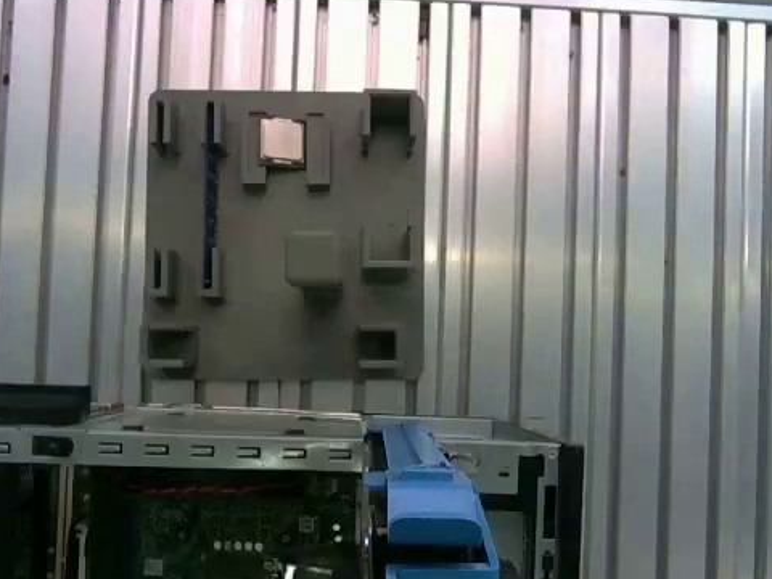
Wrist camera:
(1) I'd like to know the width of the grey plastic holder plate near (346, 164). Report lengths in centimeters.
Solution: 20.6
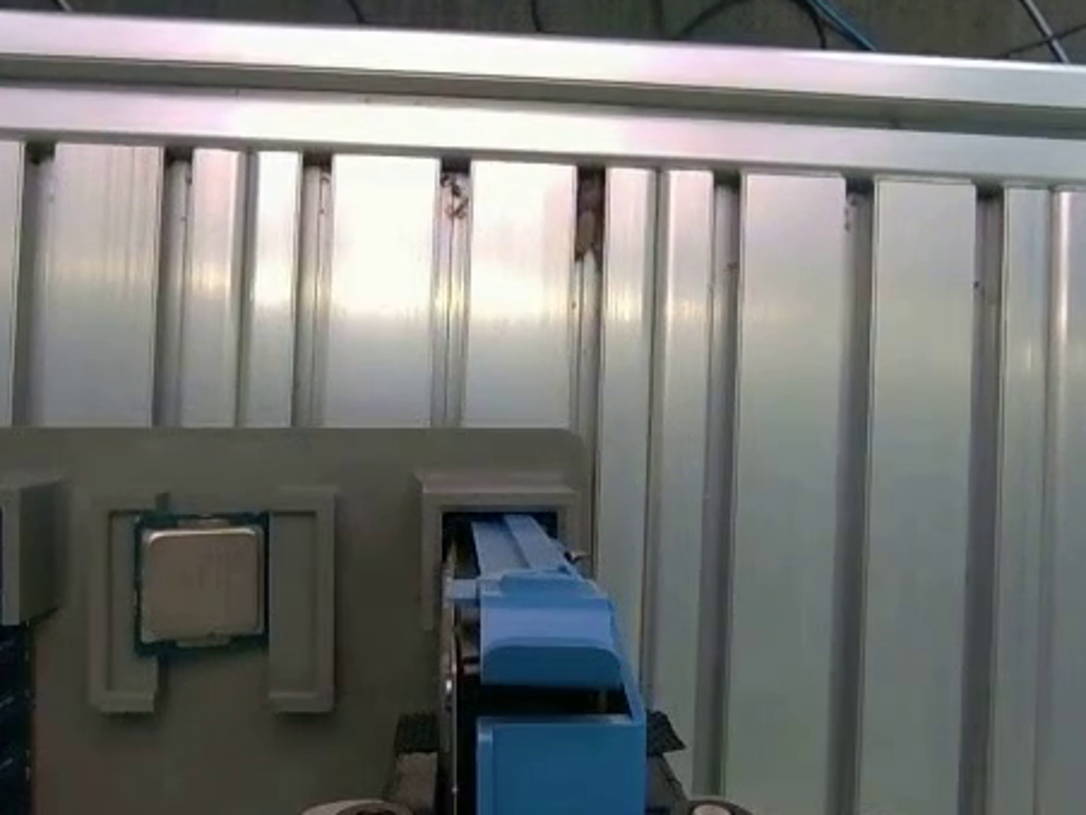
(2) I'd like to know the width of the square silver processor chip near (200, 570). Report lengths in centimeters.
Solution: 3.2
